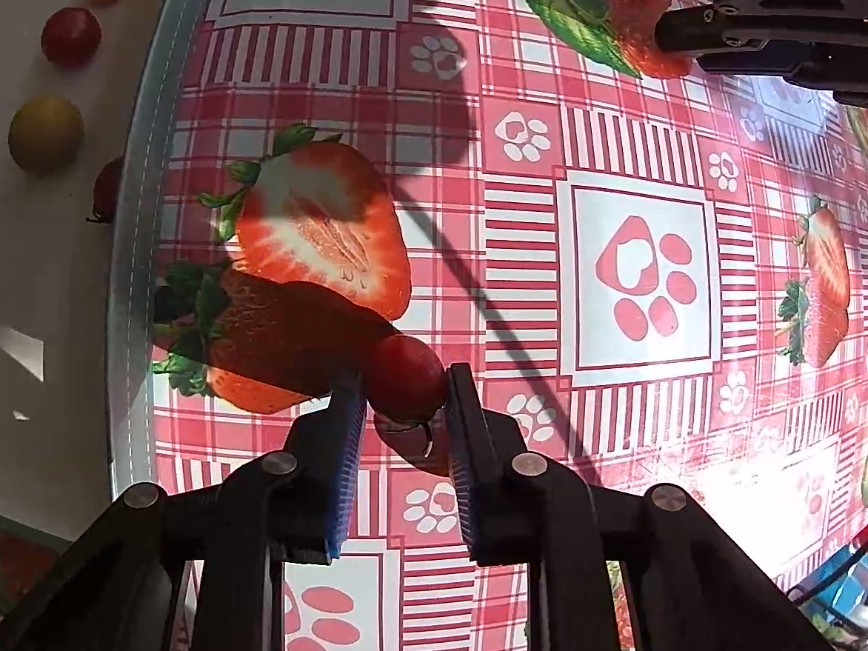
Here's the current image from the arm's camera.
Query: Which is closer to where the photo was taken from, the round red cherry tomato or the red checked tablecloth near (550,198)?
Result: the round red cherry tomato
Query: how wide would u say the round red cherry tomato is
I need it in mm.
Result: around 22 millimeters
